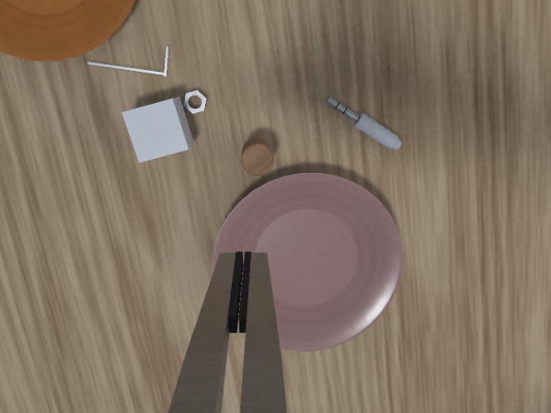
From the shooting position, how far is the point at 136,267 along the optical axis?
0.42 metres

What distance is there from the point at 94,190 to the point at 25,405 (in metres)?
0.22

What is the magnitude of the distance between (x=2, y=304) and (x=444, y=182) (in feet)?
1.29

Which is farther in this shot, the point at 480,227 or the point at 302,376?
the point at 302,376

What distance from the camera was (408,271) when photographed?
43.6cm

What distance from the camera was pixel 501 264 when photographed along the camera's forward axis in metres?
0.44

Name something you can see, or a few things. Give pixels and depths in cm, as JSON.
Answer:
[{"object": "plug", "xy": [367, 125], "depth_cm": 38.8}, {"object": "block", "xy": [158, 129], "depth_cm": 35.5}, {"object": "nut", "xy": [189, 105], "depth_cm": 38.0}, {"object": "plate", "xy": [318, 256], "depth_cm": 42.3}, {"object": "hex key", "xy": [135, 68], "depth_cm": 37.7}, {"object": "cylinder", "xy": [257, 156], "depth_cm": 36.6}]

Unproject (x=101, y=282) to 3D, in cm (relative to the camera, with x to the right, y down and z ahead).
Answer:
(-14.9, 6.6, 42.3)

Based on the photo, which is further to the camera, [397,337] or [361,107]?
[397,337]

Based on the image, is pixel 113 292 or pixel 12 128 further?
pixel 113 292

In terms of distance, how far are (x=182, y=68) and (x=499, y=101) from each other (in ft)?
0.84

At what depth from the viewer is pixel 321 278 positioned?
0.43 m

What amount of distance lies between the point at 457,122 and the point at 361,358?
0.749 ft

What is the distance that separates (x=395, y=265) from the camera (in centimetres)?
41.2

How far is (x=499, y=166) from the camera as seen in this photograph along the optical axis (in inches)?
16.35

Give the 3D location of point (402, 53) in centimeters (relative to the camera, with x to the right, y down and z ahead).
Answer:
(10.0, -12.0, 38.7)

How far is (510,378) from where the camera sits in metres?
0.47

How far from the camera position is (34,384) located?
0.45 meters
